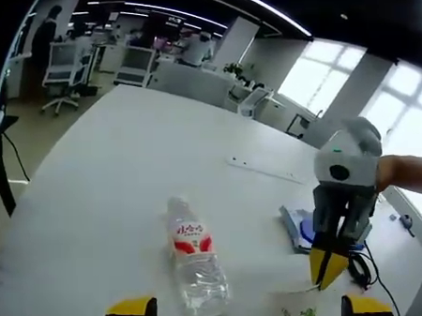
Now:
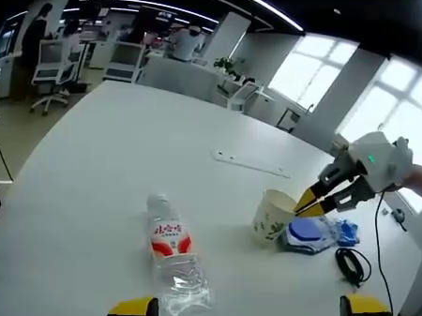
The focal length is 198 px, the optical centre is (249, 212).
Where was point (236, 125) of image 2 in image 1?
[248, 131]
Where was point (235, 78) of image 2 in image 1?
[245, 83]
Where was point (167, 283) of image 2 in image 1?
[189, 280]
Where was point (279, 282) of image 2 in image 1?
[291, 282]
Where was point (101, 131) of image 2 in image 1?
[118, 135]
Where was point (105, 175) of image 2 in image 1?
[124, 177]
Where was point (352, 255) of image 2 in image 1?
[360, 258]
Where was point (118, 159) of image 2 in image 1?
[136, 162]
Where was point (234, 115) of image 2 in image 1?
[246, 121]
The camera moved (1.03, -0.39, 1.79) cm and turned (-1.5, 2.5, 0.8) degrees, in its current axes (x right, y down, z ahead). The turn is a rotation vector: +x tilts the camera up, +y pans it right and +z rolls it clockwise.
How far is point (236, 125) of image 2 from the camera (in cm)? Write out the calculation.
Match in image 1: (248, 131)
Lens distortion: too large to triangulate
Depth by eye ≈ 81.9 cm
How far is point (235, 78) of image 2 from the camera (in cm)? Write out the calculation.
Match in image 1: (245, 83)
Lens distortion: too large to triangulate
Depth by eye ≈ 288.8 cm
